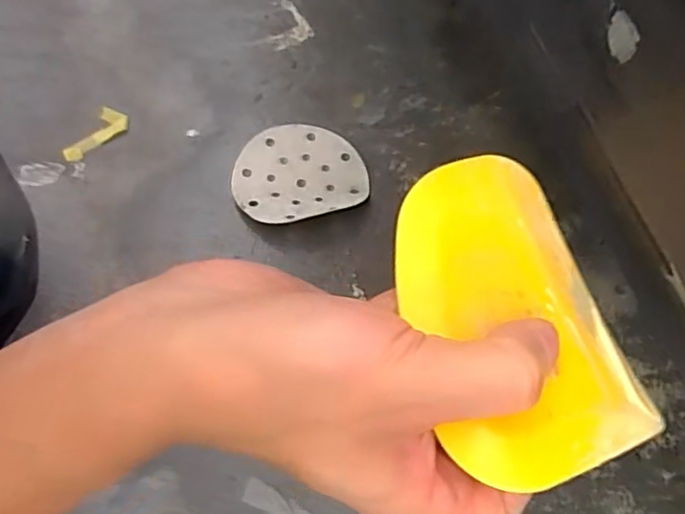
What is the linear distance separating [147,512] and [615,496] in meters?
0.426

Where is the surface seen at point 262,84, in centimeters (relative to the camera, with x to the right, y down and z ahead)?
(-9.2, -19.8, 72.6)

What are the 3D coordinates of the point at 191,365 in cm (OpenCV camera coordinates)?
(-3.9, 2.8, 16.2)

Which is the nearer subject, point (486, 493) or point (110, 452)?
point (110, 452)

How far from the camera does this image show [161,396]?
16.4 centimetres

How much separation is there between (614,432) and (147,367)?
136 millimetres

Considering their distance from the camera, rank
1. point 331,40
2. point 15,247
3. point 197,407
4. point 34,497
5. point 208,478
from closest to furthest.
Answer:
1. point 197,407
2. point 34,497
3. point 15,247
4. point 208,478
5. point 331,40

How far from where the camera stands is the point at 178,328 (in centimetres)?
16.8

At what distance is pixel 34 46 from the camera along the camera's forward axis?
2.306ft

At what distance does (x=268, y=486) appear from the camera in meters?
0.561

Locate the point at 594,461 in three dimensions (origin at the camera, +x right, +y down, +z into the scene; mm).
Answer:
(73, 59, 185)

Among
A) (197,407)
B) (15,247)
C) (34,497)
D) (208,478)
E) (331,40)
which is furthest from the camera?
(331,40)

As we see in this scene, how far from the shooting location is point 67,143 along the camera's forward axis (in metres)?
0.668

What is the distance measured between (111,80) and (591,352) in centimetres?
64.5

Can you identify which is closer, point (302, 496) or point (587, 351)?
point (587, 351)

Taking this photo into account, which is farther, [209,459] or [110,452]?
[209,459]

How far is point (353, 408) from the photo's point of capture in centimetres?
16.2

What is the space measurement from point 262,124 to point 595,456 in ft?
1.905

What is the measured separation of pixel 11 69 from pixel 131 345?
643mm

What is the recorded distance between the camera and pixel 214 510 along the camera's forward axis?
552 millimetres

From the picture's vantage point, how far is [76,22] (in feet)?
2.393

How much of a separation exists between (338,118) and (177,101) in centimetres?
18.1

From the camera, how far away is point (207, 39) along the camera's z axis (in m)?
0.736
